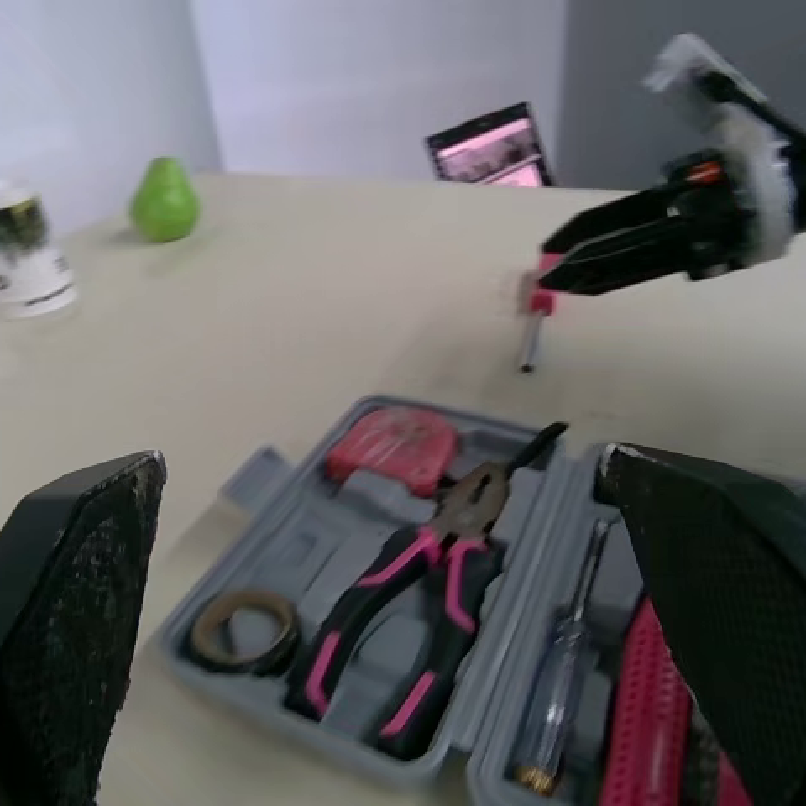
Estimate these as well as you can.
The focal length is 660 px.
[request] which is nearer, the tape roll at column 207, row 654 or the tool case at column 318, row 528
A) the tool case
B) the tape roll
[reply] B) the tape roll
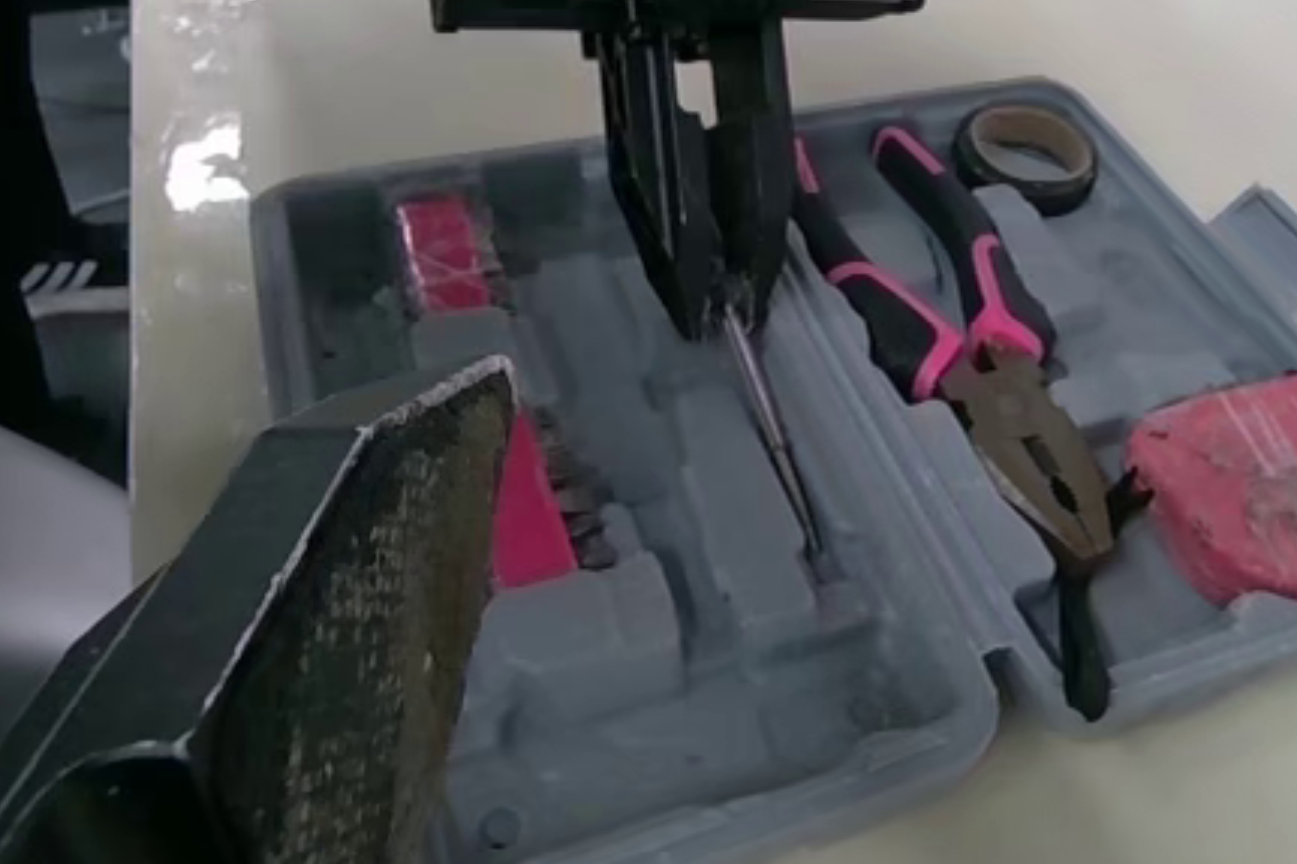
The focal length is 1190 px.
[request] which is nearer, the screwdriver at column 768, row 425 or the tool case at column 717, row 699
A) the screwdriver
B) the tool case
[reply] B) the tool case
